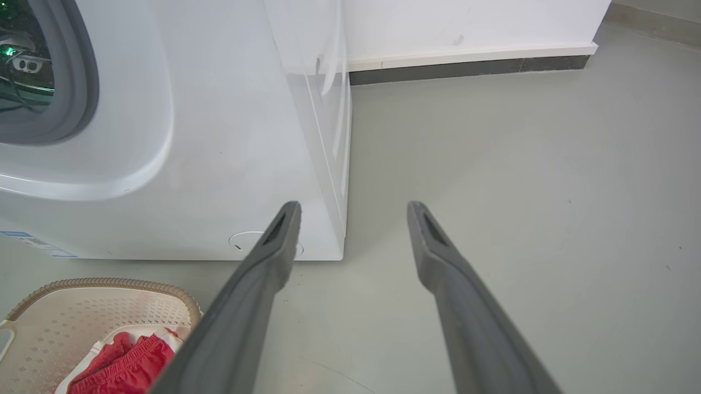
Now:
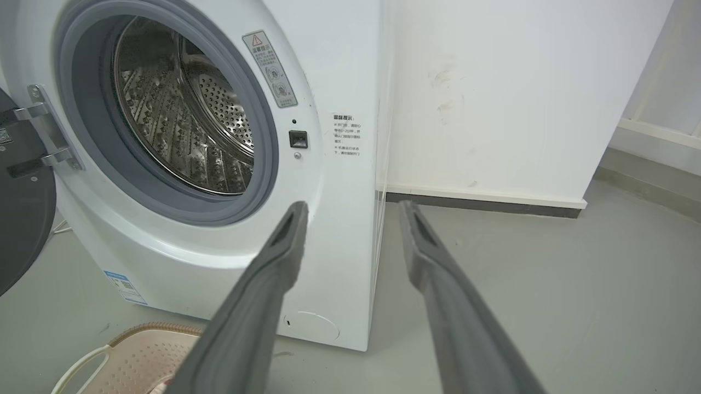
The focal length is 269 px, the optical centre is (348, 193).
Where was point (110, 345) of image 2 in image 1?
[9, 319]
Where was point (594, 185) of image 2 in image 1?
[604, 27]
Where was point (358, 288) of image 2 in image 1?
[301, 189]
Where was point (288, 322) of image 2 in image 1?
[237, 246]
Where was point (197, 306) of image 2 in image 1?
[124, 247]
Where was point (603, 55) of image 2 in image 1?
out of view
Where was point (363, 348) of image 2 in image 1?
[339, 257]
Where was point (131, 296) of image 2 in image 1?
[54, 252]
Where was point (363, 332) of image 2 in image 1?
[334, 244]
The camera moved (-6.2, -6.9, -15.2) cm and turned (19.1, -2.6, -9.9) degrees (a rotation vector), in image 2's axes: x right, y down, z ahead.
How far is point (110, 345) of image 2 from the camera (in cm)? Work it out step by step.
In image 1: (9, 319)
Lens distortion: too large to triangulate
Depth by eye ~ 44.1 cm
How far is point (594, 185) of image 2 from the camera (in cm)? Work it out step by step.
In image 1: (604, 27)
Lens distortion: too large to triangulate
Depth by eye ~ 109.8 cm
